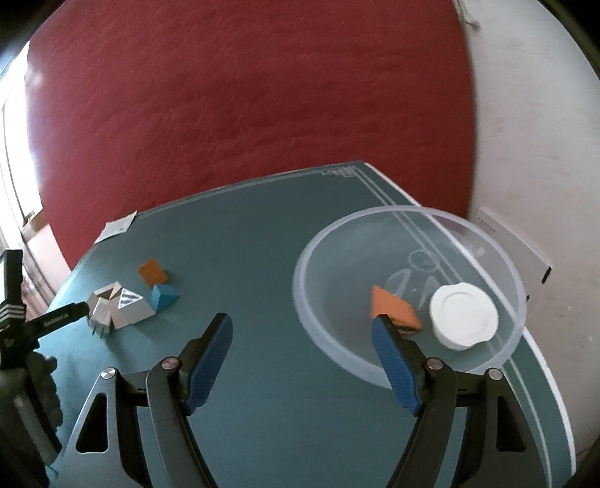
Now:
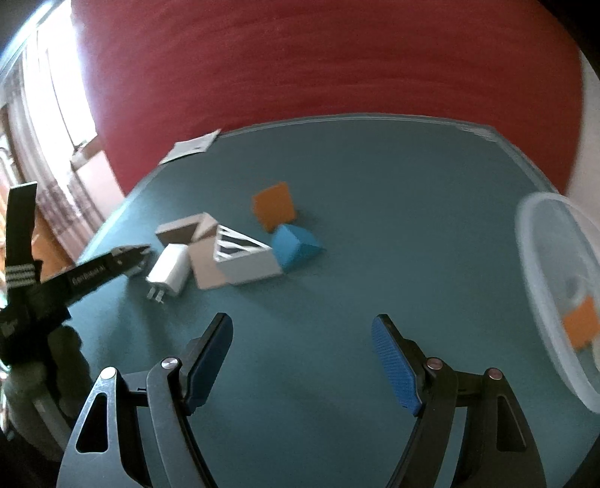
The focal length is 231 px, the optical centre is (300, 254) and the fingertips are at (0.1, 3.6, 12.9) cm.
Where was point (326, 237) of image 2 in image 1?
[182, 288]
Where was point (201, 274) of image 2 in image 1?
[115, 319]
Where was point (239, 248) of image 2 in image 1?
[129, 300]
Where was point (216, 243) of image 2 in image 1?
[120, 299]
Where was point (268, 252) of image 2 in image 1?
[142, 301]
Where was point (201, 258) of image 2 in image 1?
[113, 308]
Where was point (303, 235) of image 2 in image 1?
[164, 289]
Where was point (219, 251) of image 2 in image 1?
[120, 303]
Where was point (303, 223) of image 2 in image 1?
[172, 281]
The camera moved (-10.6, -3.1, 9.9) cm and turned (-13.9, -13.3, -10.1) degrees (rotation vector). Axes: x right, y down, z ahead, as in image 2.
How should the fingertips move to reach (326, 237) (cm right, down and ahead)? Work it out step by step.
Same point in image 1: (182, 288)
Lens distortion: too large to triangulate
Estimated depth ≈ 19.2 cm
Right of the camera = (x − centre x) × depth / focal length = (326 − 300) × 19.2 / 231 = 2.2 cm
Down from the camera = (y − centre y) × depth / focal length = (237 − 254) × 19.2 / 231 = -1.4 cm
From the fingertips = (right, down, depth) − fingertips = (2.2, -1.4, 19.2) − (0.1, 3.6, 12.9) = (2.1, -5.0, 6.3) cm
Between the fingers? no
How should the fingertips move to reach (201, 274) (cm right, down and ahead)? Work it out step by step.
Same point in image 1: (115, 319)
Lens distortion: too large to triangulate
Estimated depth ≈ 17.6 cm
Right of the camera ≈ -8.1 cm
Down from the camera ≈ 1.6 cm
From the fingertips = (right, down, depth) − fingertips = (-8.1, 1.6, 17.6) − (0.1, 3.6, 12.9) = (-8.2, -2.0, 4.7) cm
Between the fingers? no
